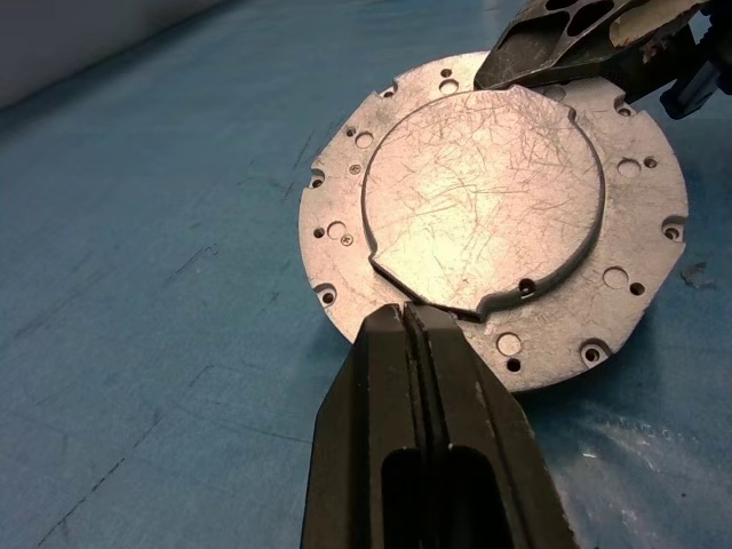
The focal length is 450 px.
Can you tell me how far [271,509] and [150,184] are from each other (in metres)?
0.212

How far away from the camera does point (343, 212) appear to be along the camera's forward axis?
4.97 inches

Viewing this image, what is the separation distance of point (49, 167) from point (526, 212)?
33.7cm

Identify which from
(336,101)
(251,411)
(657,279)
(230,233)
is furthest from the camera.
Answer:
(336,101)

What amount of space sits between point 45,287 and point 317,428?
195 millimetres

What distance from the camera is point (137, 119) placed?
352 mm

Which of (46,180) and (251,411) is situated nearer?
(251,411)

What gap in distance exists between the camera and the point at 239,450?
0.122 meters

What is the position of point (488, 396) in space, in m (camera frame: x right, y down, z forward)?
(0.019, 0.019, 0.070)

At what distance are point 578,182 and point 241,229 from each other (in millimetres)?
144

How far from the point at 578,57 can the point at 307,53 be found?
0.316 meters

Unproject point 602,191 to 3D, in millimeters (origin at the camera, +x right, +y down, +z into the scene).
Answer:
(57, -21, 108)

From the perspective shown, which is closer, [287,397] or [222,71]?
[287,397]

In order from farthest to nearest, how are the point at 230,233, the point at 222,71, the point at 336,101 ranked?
the point at 222,71
the point at 336,101
the point at 230,233

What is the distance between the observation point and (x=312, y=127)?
26.8cm

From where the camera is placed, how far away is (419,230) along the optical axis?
11.4 centimetres

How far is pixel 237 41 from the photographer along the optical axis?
1.531ft

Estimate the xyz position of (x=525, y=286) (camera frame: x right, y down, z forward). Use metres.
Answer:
(0.037, 0.002, 0.104)

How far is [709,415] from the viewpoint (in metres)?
0.105

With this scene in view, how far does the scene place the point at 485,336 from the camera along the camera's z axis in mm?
102

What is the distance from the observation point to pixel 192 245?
0.203 meters

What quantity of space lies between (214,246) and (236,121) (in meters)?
0.138

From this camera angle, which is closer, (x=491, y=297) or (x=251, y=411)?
(x=491, y=297)
